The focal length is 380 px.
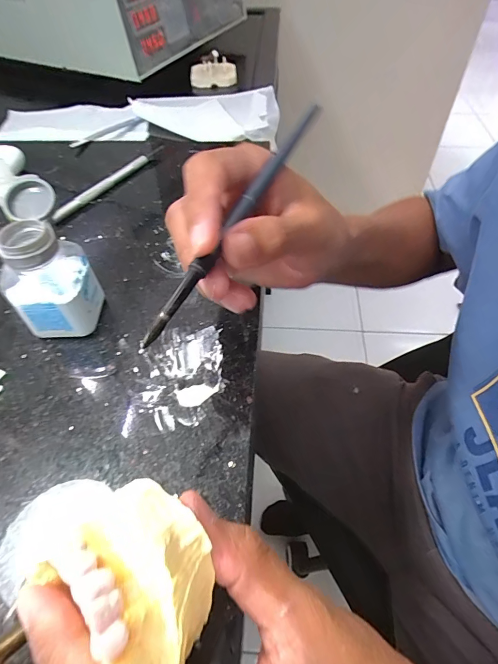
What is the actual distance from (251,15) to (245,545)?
892mm

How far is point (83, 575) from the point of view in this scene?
0.09 meters

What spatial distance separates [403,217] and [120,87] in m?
0.44

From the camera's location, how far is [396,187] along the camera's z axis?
1.15 meters

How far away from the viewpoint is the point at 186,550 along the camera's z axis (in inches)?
4.30

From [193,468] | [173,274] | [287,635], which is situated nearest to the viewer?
[287,635]

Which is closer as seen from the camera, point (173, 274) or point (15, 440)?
point (15, 440)

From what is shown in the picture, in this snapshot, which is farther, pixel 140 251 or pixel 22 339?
pixel 140 251

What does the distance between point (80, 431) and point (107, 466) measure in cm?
2.7

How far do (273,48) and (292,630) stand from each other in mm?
796

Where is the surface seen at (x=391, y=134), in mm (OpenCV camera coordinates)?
(388, -538, 1025)

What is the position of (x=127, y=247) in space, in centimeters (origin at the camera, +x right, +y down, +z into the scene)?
(-9.7, -6.7, 30.0)

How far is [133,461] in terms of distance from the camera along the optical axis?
0.20 meters

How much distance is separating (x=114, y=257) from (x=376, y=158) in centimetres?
98.1

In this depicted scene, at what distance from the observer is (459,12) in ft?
3.00

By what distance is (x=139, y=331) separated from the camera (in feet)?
0.82

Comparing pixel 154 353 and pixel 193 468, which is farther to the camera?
pixel 154 353

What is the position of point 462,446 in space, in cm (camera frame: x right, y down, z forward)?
(17.8, 9.5, 31.4)

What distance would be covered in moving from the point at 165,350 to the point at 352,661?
0.572ft

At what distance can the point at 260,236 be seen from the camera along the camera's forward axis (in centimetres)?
16.7

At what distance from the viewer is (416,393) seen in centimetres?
50.0

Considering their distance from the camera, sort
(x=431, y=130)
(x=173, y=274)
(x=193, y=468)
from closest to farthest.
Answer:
(x=193, y=468) → (x=173, y=274) → (x=431, y=130)

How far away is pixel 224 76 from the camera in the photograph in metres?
0.56
